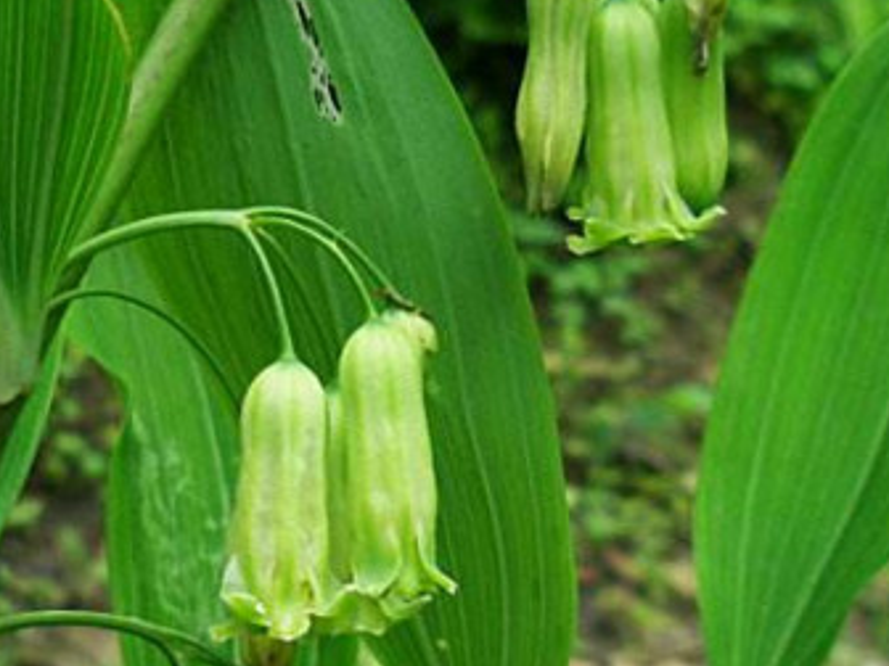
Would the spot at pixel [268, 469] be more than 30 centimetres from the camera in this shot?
No
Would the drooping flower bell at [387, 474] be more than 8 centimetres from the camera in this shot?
Yes
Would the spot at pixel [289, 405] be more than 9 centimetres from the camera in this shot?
Yes
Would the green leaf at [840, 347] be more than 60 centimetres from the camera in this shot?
No
